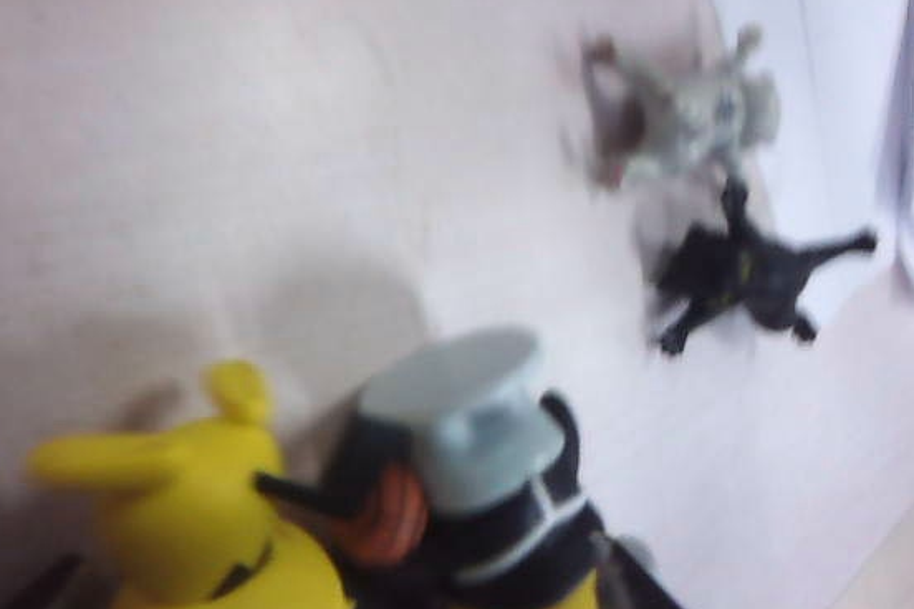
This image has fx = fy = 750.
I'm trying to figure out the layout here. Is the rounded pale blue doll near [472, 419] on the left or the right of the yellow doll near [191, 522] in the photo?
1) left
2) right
2)
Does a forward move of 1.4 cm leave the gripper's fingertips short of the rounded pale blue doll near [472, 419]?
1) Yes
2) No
1)
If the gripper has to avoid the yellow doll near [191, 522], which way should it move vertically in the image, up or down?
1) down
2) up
1)
